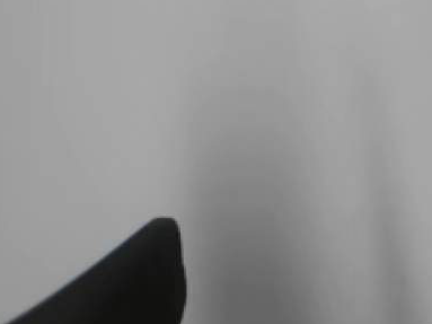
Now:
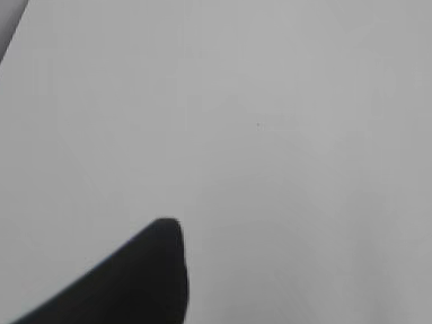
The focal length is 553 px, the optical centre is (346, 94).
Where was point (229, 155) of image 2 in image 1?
[205, 18]
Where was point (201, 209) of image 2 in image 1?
[179, 83]
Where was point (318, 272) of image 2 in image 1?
[313, 152]
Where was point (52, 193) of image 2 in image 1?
[7, 65]
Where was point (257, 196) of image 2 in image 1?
[241, 68]
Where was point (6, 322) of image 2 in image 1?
out of view
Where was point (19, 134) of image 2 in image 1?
out of view
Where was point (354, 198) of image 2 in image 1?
[350, 68]
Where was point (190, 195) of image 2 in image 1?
[164, 67]
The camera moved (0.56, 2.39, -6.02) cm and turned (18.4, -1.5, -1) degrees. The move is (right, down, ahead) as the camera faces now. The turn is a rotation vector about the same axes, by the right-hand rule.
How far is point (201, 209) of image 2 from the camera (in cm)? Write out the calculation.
Match in image 1: (179, 83)
Lens distortion: small
With the camera's turn undone = (179, 83) rotated by (-18.4, 1.5, 1) degrees = (186, 262)
Disparity in y = 262 - 209 = 53 px
Pixels from centre = 262 - 94 = 168 px
Depth = (focal length * move down - pixels from centre * move ahead) / disparity = (553 * 2.39 - 168 * (-6.02)) / 53 = (1321.67 - (-1011.36)) / 53 = 2333.03 / 53 = 44.0 cm
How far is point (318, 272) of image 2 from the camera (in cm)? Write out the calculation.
Match in image 1: (313, 152)
Lens distortion: small
With the camera's turn undone = (313, 152) rotated by (-18.4, 1.5, 1) degrees = (323, 344)
Disparity in y = 344 - 272 = 72 px
Pixels from centre = 344 - 94 = 250 px
Depth = (focal length * move down - pixels from centre * move ahead) / disparity = (553 * 2.39 - 250 * (-6.02)) / 72 = (1321.67 - (-1505)) / 72 = 2826.67 / 72 = 39.3 cm
